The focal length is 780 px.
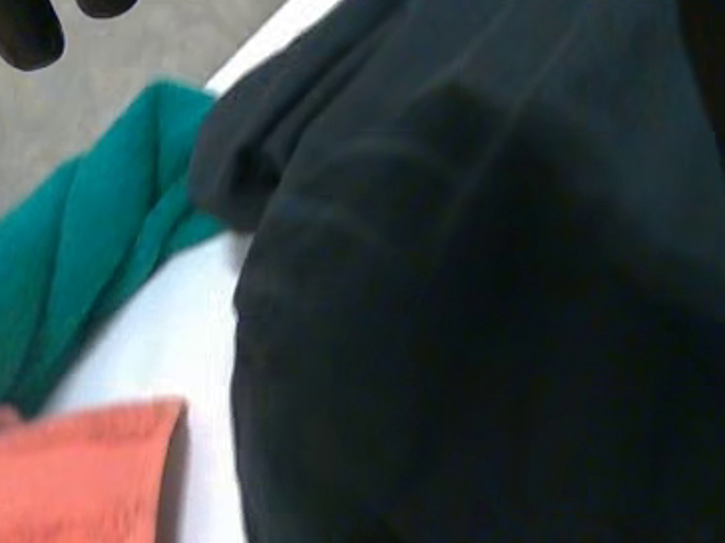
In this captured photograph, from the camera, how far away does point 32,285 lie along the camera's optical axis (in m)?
0.367

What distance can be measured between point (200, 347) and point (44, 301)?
3.79 inches

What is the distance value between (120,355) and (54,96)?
12.97 inches

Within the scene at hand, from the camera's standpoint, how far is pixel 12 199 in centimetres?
61.6

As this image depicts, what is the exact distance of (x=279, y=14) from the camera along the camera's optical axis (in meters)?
0.663

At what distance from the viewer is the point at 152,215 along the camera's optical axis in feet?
1.292

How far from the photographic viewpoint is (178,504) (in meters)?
0.263

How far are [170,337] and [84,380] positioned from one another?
57 millimetres

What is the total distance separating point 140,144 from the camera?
0.389m

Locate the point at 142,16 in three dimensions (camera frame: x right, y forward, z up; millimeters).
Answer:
(-182, 629, 211)

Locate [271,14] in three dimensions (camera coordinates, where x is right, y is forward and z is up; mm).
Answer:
(-80, 681, 228)

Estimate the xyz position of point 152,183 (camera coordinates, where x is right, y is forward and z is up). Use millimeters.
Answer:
(-107, 393, 45)

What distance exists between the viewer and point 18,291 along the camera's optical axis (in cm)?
36.1

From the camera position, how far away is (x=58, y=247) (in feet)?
1.245

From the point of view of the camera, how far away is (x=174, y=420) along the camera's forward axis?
0.279 meters
